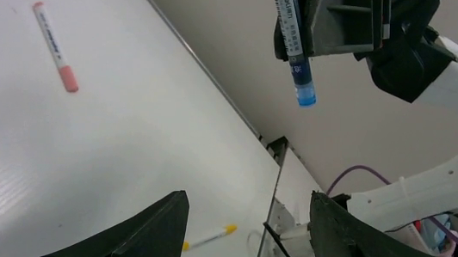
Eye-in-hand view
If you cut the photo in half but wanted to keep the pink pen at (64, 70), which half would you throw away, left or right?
right

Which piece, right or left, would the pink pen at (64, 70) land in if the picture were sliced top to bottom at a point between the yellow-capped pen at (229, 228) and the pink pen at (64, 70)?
left

